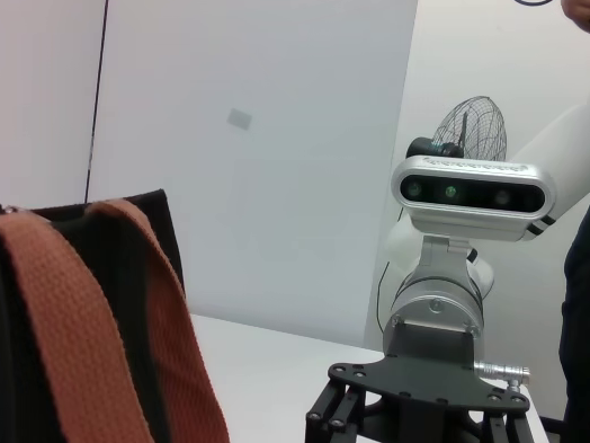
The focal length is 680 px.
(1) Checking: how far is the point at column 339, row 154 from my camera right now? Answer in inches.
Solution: Approx. 34.1 inches
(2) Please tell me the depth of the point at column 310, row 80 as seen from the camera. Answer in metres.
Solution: Approx. 0.857 metres
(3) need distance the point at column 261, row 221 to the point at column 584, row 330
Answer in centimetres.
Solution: Approx. 58.0 centimetres
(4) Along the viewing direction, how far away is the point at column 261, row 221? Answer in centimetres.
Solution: Approx. 89.0 centimetres
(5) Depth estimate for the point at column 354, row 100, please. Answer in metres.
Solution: Approx. 0.856 metres
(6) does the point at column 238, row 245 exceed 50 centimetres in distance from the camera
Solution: Yes
